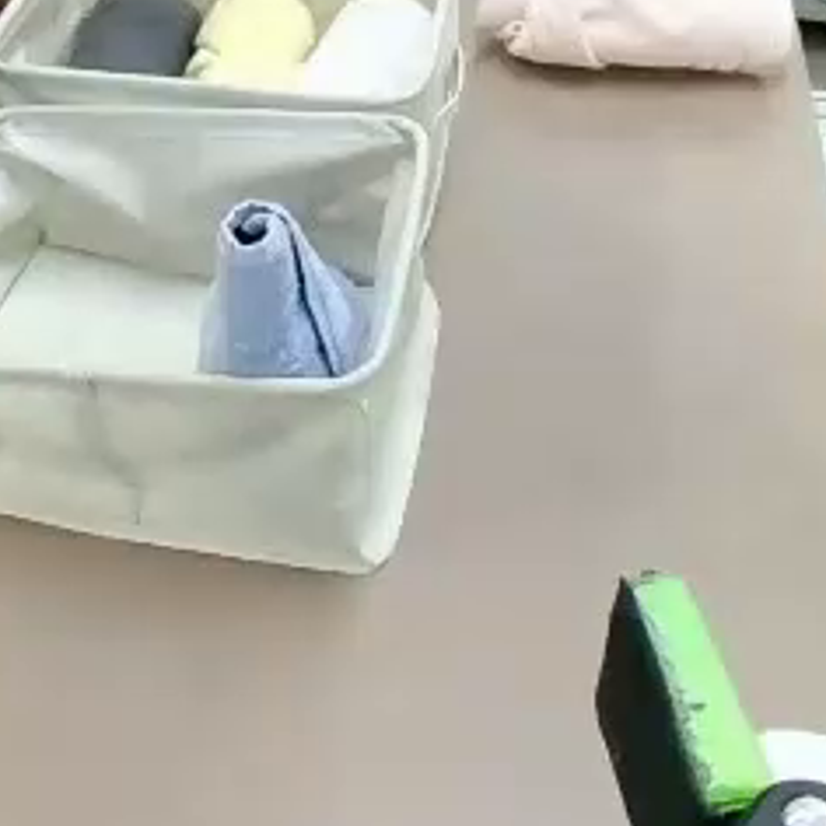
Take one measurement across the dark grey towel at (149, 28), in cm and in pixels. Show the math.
Actual span ≈ 8.7 cm
Edge pixels: (82, 21), (197, 33)
Span in pixels = √((197 − 82)² + (33 − 21)²) = 116 px
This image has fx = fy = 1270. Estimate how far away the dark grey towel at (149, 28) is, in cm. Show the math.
Distance from the camera = focal length × actual span / span in pixels = 1270 × 8.7 / 116 = 95.2 cm
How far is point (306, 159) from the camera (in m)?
0.719
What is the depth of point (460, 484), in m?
0.670
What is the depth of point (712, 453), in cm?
67.2
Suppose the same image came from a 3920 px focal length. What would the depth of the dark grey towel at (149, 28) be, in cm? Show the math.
Distance from the camera = focal length × actual span / span in pixels = 3920 × 8.7 / 116 = 294.0 cm
